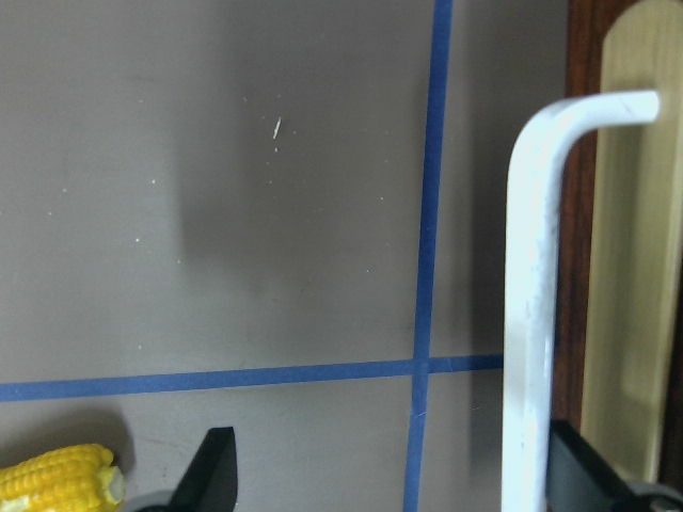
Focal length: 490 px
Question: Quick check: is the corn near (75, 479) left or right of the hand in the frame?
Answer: Left

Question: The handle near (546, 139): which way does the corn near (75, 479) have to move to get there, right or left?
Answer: Right

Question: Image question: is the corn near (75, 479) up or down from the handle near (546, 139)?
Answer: Down

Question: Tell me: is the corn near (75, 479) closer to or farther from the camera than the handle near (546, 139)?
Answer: Farther

